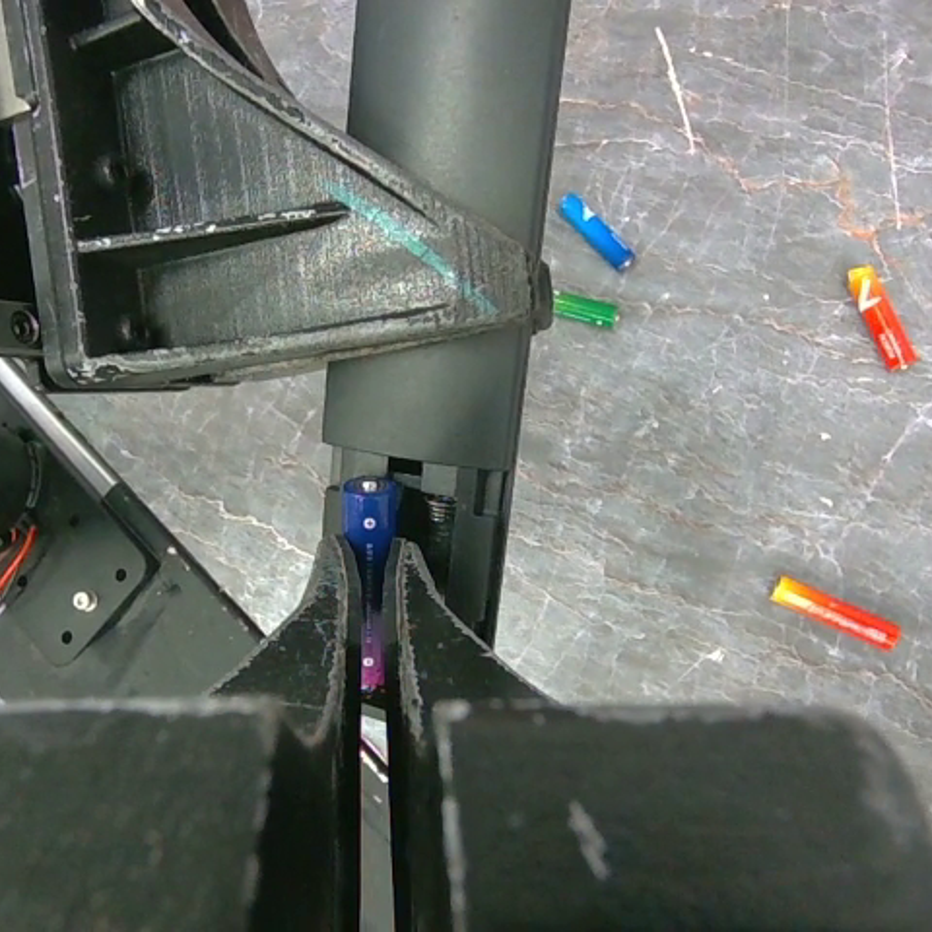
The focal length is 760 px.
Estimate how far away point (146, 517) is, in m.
0.374
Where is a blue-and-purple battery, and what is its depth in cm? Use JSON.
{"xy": [369, 499], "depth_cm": 13.9}
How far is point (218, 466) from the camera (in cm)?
36.9
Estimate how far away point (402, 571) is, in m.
0.126
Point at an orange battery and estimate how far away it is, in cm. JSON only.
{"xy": [826, 610], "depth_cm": 27.6}
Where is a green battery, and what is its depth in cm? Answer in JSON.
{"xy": [567, 305], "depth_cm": 32.8}
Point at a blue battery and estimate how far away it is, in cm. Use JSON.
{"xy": [575, 212], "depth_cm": 33.5}
